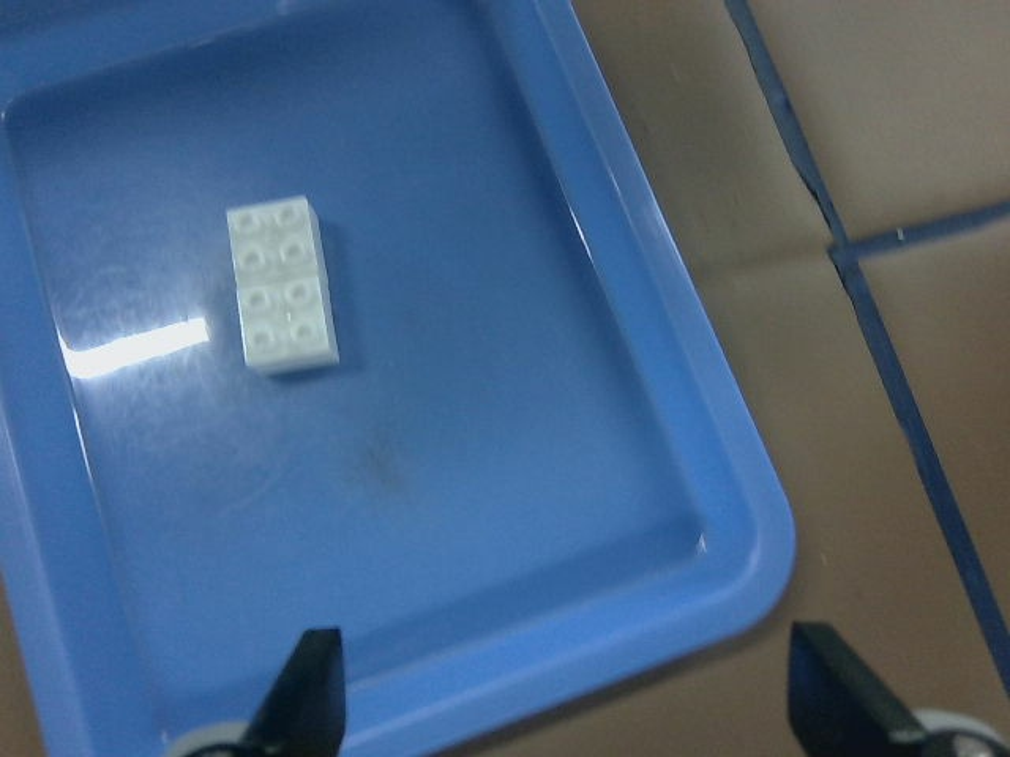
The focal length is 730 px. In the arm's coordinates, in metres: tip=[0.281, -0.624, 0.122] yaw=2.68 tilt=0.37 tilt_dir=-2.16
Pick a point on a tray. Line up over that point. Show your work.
Tray: at (524, 492)
Spot straight below the gripper: (527, 613)
Gap right in the image ≈ 0.000 m
Gap up in the image ≈ 0.045 m
Image right, in the arm's axes = (cos(yaw), sin(yaw)) = (cos(2.68), sin(2.68)) = (-0.895, 0.445)
Image up, in the arm's axes = (-sin(yaw), cos(yaw)) = (-0.445, -0.895)
Move = gap right * image right + gap up * image up = 0.000 * (-0.895, 0.445) + 0.045 * (-0.445, -0.895) = (-0.020, -0.040) m
Goal = tip + move = (0.281, -0.624) + (-0.020, -0.040) = (0.261, -0.664) m
Distance to move = sqrt((-0.020)^2 + (-0.040)^2) = 0.045 m
Lined up to begin with (within 0.02 m)? 0.045 >= 0.02, so no
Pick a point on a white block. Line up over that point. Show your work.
White block: at (286, 314)
Spot straight below the gripper: (527, 613)
Gap right in the image ≈ -0.091 m
Gap up in the image ≈ 0.112 m
Image right, in the arm's axes = (cos(yaw), sin(yaw)) = (cos(2.68), sin(2.68)) = (-0.895, 0.445)
Image up, in the arm's axes = (-sin(yaw), cos(yaw)) = (-0.445, -0.895)
Move = gap right * image right + gap up * image up = -0.091 * (-0.895, 0.445) + 0.112 * (-0.445, -0.895) = (0.032, -0.141) m
Goal = tip + move = (0.281, -0.624) + (0.032, -0.141) = (0.313, -0.765) m
Distance to move = sqrt(0.032^2 + (-0.141)^2) = 0.145 m
Lined up to begin with (within 0.02 m)? 0.145 >= 0.02, so no
